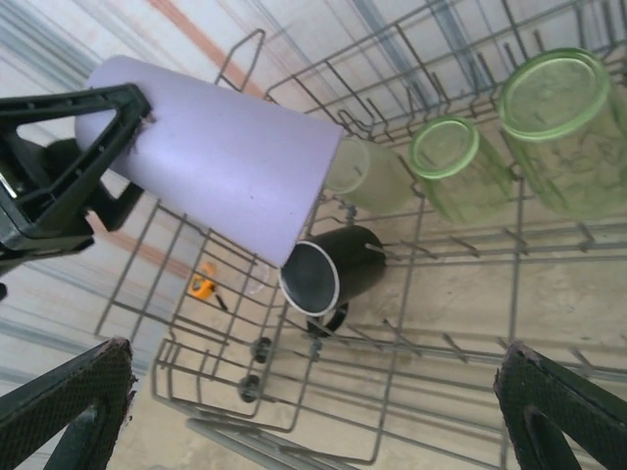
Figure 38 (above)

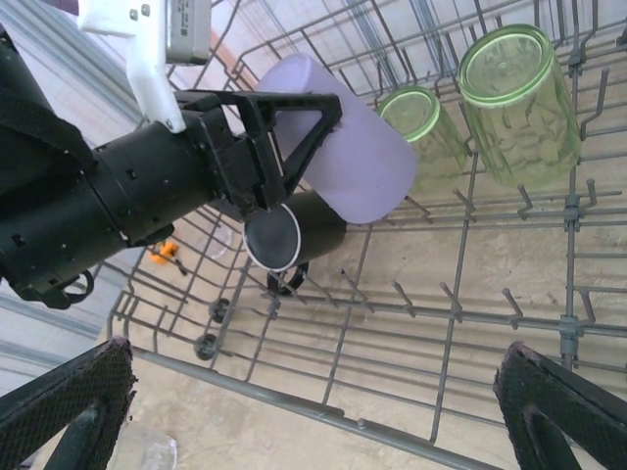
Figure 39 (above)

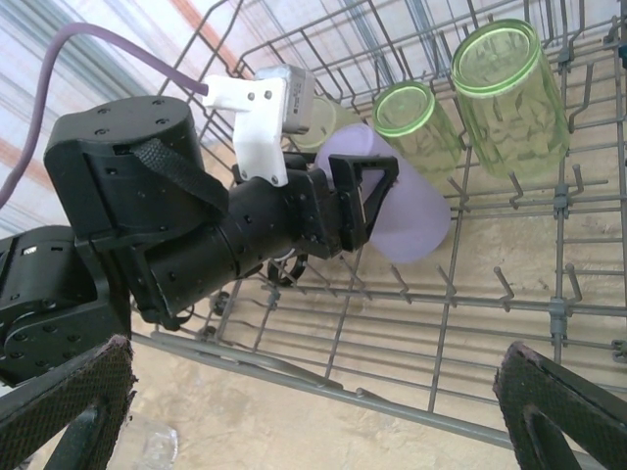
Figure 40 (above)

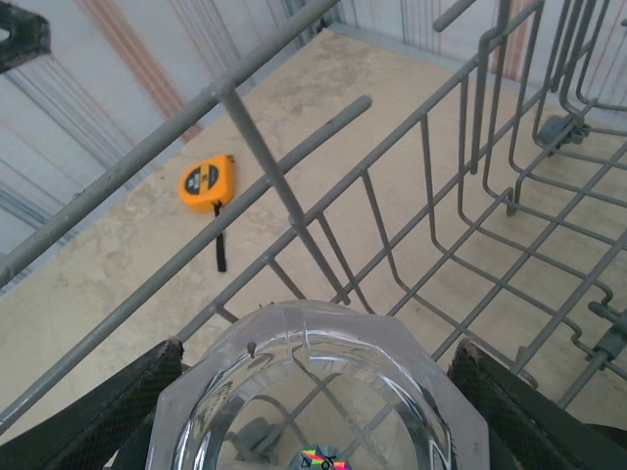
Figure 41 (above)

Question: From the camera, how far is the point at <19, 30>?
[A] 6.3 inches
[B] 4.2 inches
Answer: A

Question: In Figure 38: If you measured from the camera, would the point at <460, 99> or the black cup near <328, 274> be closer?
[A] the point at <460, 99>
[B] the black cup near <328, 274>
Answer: B

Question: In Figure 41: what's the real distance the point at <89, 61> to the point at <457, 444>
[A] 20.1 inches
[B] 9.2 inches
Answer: A

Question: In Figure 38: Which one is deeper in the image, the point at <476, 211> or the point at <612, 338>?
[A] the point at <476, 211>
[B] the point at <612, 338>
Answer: A

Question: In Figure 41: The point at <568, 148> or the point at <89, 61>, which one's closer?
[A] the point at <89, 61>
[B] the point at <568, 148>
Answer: B

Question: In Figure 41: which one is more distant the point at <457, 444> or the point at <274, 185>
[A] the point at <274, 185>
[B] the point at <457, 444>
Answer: A

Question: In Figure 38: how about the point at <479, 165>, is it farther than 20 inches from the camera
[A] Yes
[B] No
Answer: B

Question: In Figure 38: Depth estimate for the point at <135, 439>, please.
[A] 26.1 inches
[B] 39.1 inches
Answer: A

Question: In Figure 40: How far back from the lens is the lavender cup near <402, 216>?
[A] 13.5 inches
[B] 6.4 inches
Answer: A

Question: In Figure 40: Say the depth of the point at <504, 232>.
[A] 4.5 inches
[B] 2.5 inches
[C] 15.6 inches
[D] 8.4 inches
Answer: C

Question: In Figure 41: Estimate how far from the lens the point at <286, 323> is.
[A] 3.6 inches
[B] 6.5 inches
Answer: A

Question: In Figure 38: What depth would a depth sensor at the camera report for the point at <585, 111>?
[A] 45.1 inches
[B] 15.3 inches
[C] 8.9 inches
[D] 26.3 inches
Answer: C

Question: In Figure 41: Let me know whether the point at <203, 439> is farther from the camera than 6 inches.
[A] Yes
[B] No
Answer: B

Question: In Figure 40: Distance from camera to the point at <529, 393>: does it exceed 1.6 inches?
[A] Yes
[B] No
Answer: A

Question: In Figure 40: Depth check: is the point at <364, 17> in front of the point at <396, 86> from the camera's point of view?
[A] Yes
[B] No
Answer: B

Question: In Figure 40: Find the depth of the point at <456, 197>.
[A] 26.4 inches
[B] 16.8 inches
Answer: B

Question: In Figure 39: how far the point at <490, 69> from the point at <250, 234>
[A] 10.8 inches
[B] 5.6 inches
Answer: A

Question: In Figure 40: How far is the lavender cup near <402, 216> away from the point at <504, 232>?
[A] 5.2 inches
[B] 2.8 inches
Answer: A

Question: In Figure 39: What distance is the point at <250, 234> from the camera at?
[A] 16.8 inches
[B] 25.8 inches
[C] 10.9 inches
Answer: A

